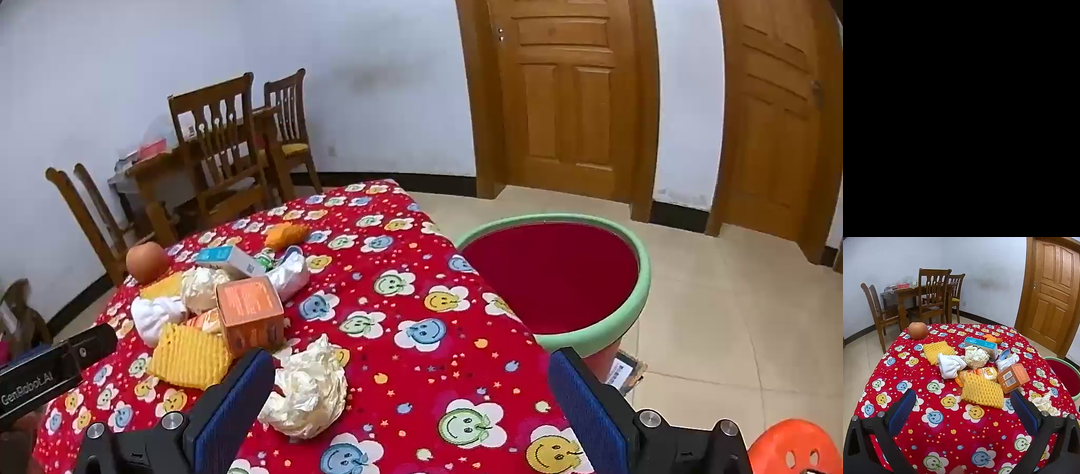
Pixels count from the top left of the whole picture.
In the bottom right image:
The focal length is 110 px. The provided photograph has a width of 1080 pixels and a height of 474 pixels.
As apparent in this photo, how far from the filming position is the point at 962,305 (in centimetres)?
222.6

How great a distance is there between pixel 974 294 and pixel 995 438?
2.19 metres

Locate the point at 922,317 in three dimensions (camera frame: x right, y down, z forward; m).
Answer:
(-0.447, -0.434, 1.175)

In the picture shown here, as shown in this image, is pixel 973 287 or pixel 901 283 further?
pixel 973 287

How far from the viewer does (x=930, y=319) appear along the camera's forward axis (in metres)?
1.81

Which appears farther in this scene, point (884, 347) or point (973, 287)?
point (973, 287)

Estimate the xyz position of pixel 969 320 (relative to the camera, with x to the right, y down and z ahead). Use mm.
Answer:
(158, -717, 2186)

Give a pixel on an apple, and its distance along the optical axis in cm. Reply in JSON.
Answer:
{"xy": [918, 330], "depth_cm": 37.4}

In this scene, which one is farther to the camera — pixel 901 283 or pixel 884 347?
pixel 901 283

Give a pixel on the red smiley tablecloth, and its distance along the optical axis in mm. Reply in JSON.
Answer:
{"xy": [947, 434], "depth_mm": 149}

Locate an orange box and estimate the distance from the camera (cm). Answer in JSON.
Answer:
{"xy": [1013, 378], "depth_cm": 18.9}

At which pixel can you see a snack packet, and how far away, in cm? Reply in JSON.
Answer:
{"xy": [986, 373], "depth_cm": 23.6}

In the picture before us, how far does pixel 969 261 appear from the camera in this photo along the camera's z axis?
1.58 m

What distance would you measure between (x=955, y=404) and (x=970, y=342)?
0.539 feet

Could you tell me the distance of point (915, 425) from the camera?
6.09 inches

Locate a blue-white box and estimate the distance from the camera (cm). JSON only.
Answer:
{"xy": [981, 344], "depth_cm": 27.9}

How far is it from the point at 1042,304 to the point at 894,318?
2099 mm

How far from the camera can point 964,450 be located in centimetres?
12.6

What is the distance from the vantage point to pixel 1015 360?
0.27m

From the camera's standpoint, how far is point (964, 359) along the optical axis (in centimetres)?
26.4

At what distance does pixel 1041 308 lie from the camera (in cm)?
134.9

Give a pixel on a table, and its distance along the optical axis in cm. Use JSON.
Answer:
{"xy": [901, 295], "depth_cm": 91.2}

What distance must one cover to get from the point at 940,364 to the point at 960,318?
7.051 ft
